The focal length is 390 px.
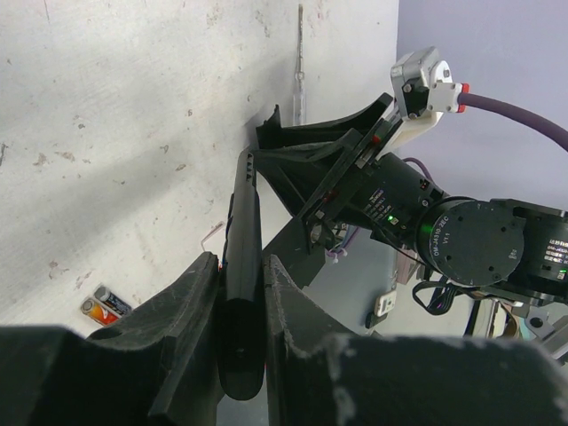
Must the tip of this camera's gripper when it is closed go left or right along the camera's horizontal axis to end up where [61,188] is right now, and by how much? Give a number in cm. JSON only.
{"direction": "left", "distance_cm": 12.3}

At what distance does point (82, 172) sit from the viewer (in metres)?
0.240

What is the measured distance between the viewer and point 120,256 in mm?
281

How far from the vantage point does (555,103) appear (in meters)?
0.646

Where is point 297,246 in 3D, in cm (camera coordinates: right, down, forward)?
(1.8, 4.5, 52.6)

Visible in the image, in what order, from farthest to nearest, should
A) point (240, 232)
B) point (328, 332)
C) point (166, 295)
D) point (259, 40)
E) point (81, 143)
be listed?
point (259, 40) → point (81, 143) → point (240, 232) → point (166, 295) → point (328, 332)

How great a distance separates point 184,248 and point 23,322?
5.46 inches

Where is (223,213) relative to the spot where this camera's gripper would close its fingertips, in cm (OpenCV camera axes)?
(-4.4, -1.8, 22.7)

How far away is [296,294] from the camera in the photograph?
0.330ft

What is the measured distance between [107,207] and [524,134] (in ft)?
2.311

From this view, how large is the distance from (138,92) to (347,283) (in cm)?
58.7

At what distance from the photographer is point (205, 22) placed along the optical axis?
0.976ft

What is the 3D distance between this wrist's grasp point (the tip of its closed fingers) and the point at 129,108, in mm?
168

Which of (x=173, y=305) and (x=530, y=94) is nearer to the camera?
(x=173, y=305)

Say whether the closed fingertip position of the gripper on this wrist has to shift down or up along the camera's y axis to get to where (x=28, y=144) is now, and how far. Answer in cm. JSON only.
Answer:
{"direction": "up", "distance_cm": 5.8}

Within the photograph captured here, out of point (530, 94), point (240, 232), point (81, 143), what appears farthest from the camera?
point (530, 94)

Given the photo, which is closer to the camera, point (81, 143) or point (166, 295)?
point (166, 295)

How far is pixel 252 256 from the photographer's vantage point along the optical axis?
0.417ft

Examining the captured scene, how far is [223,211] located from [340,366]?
0.349 metres

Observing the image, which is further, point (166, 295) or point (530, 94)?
point (530, 94)

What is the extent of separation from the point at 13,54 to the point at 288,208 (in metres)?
0.244

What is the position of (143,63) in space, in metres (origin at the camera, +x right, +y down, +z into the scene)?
(-0.098, -0.104, 0.259)

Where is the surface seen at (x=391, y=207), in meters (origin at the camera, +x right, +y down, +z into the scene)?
(0.089, -0.005, 0.327)

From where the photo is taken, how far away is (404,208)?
1.067 ft

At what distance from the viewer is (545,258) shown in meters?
0.313

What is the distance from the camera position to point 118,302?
0.280 m

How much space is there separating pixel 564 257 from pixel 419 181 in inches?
4.84
